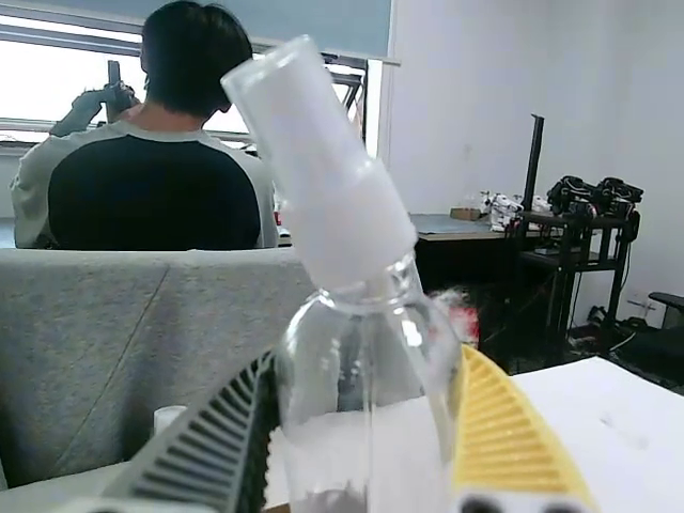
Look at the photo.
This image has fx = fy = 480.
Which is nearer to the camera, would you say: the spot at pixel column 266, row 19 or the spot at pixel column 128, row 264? The spot at pixel column 128, row 264.
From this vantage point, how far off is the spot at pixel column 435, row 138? 301 cm.
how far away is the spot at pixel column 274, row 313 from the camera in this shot 54 cm.
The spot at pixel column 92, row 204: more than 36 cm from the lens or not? Yep.
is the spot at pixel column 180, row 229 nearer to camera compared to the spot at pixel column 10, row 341 Nope.
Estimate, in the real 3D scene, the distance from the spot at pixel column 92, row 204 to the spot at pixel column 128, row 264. 35 cm.
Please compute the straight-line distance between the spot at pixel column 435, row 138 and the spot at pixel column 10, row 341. 282 cm.
